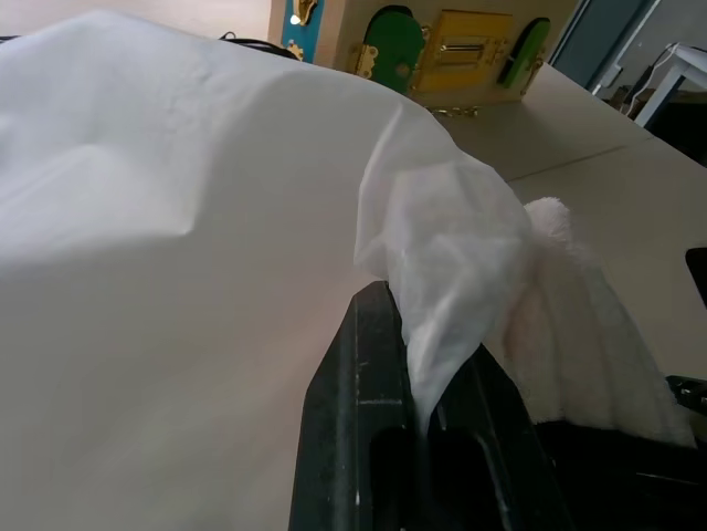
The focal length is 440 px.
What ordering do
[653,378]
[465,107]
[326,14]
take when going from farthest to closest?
[465,107] > [326,14] > [653,378]

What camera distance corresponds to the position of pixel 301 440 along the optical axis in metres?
0.059

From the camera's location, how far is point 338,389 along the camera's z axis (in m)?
0.061

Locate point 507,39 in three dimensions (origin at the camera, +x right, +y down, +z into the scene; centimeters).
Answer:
(16.3, -24.4, 45.8)

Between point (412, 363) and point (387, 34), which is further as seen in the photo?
point (387, 34)

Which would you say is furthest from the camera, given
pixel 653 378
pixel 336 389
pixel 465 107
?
pixel 465 107

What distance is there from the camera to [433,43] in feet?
1.354

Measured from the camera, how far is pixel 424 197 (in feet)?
0.267

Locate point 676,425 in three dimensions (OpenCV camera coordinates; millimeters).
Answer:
(70, 34, 93)

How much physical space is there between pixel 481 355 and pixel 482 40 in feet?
1.524

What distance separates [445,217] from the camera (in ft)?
0.253

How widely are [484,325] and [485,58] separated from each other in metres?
0.477

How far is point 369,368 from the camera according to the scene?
0.062m

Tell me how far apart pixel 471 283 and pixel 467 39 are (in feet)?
1.448

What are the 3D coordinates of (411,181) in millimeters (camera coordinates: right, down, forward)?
(11, -17, 87)

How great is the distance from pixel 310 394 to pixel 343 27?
0.372 metres

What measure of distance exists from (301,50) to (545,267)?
39.7 cm

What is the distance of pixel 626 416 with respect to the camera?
0.092m

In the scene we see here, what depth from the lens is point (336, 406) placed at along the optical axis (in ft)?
0.195

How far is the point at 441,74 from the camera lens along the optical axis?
0.448 m

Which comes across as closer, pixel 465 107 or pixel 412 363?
pixel 412 363

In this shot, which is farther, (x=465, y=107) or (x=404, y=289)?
(x=465, y=107)
